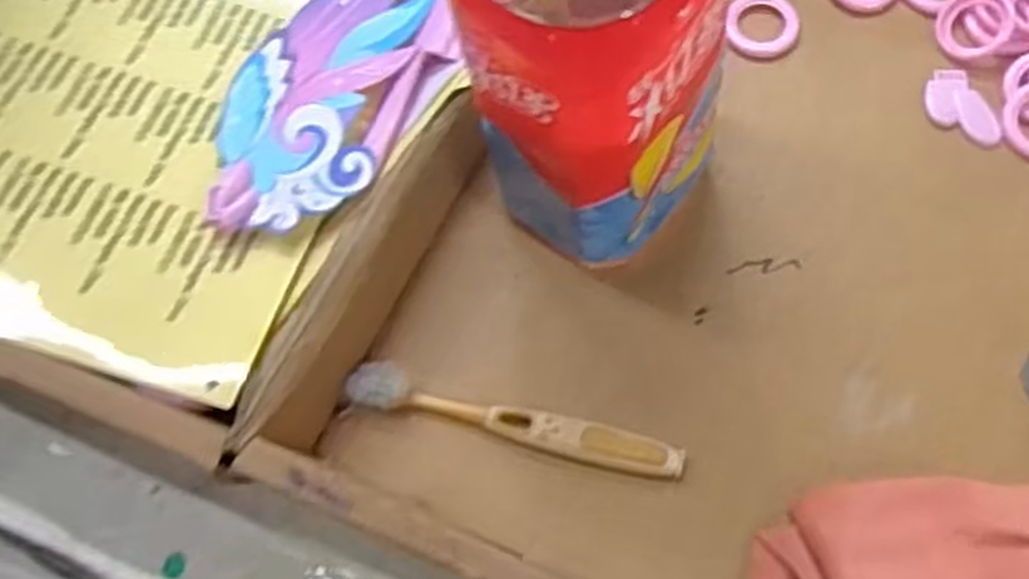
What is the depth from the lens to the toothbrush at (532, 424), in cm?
37.9
